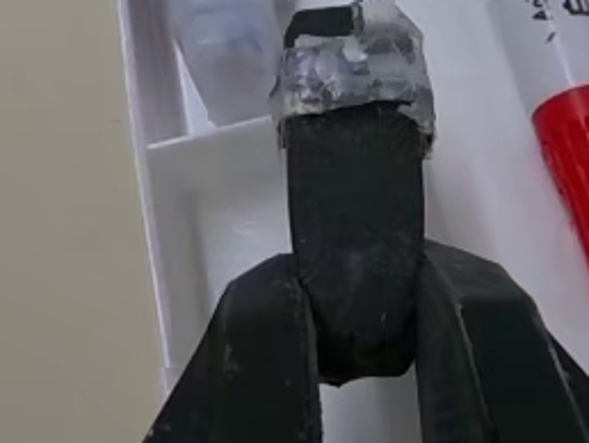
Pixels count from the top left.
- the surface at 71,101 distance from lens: 16 cm
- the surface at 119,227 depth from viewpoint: 15 cm
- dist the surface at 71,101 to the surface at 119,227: 3 cm
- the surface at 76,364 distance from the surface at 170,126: 4 cm
